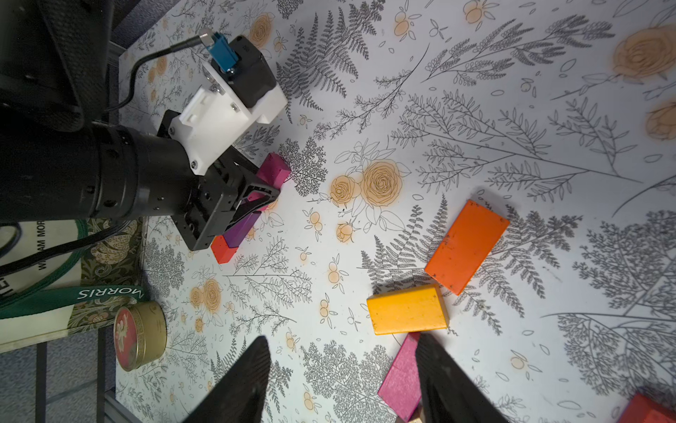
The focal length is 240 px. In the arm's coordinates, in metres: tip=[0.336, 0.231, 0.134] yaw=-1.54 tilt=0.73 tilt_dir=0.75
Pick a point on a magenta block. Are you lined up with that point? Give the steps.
Magenta block: at (400, 394)
Where the gripper would land if lowered straight down: (412, 289)
Error right in the image ≈ -0.011 m
Error up in the image ≈ -0.080 m
Image right, in the arm's axes = (cos(yaw), sin(yaw)) = (cos(-1.54), sin(-1.54)) = (0.031, -1.000)
Image up, in the arm's axes = (-sin(yaw), cos(yaw)) = (1.000, 0.031)
Move = error right · image right + error up · image up = -0.011 · (0.031, -1.000) + (-0.080) · (1.000, 0.031) = (-0.080, 0.009) m
Target = tip + move = (0.336, 0.231) + (-0.080, 0.009) = (0.256, 0.240) m
Length of the move = √((-0.080)² + 0.009²) = 0.081 m
Lined up (within 0.02 m)? 0.081 ≥ 0.02, so no
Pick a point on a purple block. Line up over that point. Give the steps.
Purple block: at (236, 240)
Where the gripper would land if lowered straight down: (412, 289)
Error right in the image ≈ -0.220 m
Error up in the image ≈ 0.030 m
Image right, in the arm's axes = (cos(yaw), sin(yaw)) = (cos(-1.54), sin(-1.54)) = (0.031, -1.000)
Image up, in the arm's axes = (-sin(yaw), cos(yaw)) = (1.000, 0.031)
Move = error right · image right + error up · image up = -0.220 · (0.031, -1.000) + 0.030 · (1.000, 0.031) = (0.023, 0.221) m
Target = tip + move = (0.336, 0.231) + (0.023, 0.221) = (0.359, 0.452) m
Length of the move = √(0.023² + 0.221²) = 0.222 m
Lined up before the move (within 0.02 m)? 0.222 ≥ 0.02, so no
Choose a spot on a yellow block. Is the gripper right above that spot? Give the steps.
Yellow block: at (405, 310)
Where the gripper would land if lowered straight down: (412, 289)
Error right in the image ≈ -0.007 m
Error up in the image ≈ -0.017 m
Image right, in the arm's axes = (cos(yaw), sin(yaw)) = (cos(-1.54), sin(-1.54)) = (0.031, -1.000)
Image up, in the arm's axes = (-sin(yaw), cos(yaw)) = (1.000, 0.031)
Move = error right · image right + error up · image up = -0.007 · (0.031, -1.000) + (-0.017) · (1.000, 0.031) = (-0.017, 0.006) m
Target = tip + move = (0.336, 0.231) + (-0.017, 0.006) = (0.319, 0.237) m
Length of the move = √((-0.017)² + 0.006²) = 0.018 m
Lined up (within 0.02 m)? 0.018 < 0.02, so yes
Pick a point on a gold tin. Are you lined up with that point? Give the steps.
Gold tin: at (139, 331)
Where the gripper would land if lowered straight down: (412, 289)
Error right in the image ≈ -0.422 m
Error up in the image ≈ -0.108 m
Image right, in the arm's axes = (cos(yaw), sin(yaw)) = (cos(-1.54), sin(-1.54)) = (0.031, -1.000)
Image up, in the arm's axes = (-sin(yaw), cos(yaw)) = (1.000, 0.031)
Move = error right · image right + error up · image up = -0.422 · (0.031, -1.000) + (-0.108) · (1.000, 0.031) = (-0.121, 0.419) m
Target = tip + move = (0.336, 0.231) + (-0.121, 0.419) = (0.215, 0.650) m
Length of the move = √((-0.121)² + 0.419²) = 0.436 m
Lined up (within 0.02 m)? 0.436 ≥ 0.02, so no
